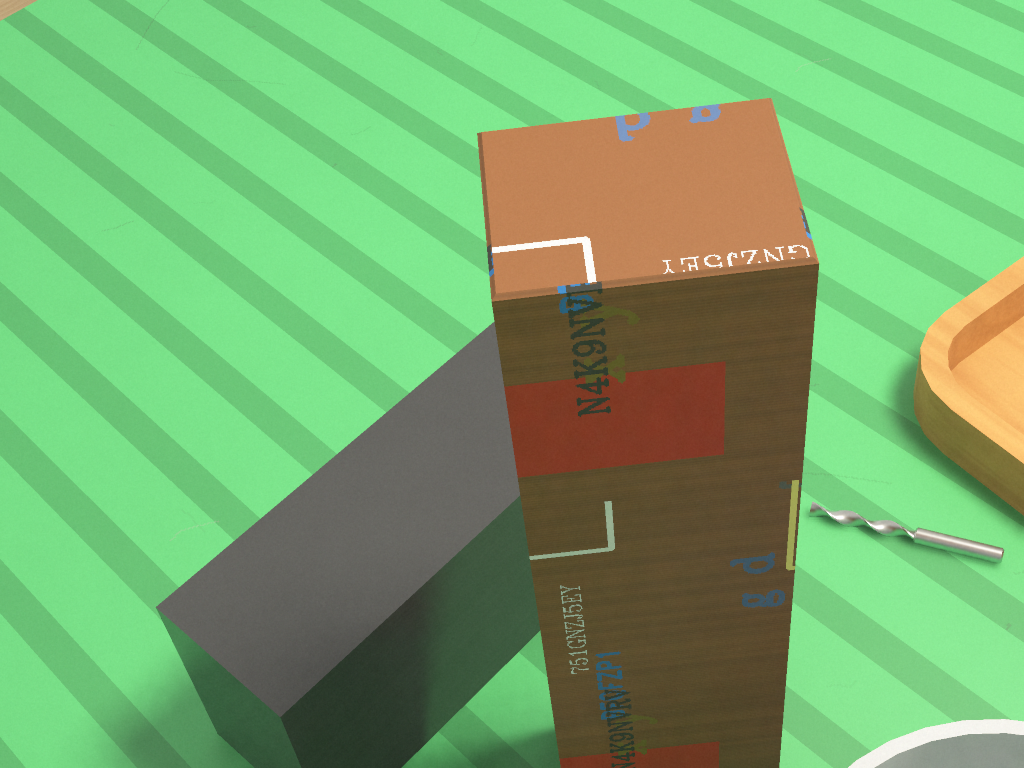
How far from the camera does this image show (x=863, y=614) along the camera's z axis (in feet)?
1.38

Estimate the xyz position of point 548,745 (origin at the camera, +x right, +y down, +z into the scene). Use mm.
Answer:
(10, 94, 404)

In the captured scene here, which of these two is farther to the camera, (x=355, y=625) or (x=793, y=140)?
(x=793, y=140)

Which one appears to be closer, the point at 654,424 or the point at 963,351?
the point at 654,424

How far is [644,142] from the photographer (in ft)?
0.82

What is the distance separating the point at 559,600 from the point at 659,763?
7.2 cm

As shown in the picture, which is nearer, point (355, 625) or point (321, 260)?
point (355, 625)

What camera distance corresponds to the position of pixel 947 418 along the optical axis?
0.44 meters

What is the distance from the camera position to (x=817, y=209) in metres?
0.53

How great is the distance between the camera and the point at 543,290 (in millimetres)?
230

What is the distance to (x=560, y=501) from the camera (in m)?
0.27

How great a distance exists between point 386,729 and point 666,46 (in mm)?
311

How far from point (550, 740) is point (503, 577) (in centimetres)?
4.7

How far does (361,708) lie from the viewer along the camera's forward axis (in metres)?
0.37

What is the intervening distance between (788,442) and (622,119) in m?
0.06

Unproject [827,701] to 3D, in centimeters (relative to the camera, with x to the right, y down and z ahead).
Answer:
(8.3, 8.3, 40.5)

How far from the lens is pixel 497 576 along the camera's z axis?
39.2 centimetres
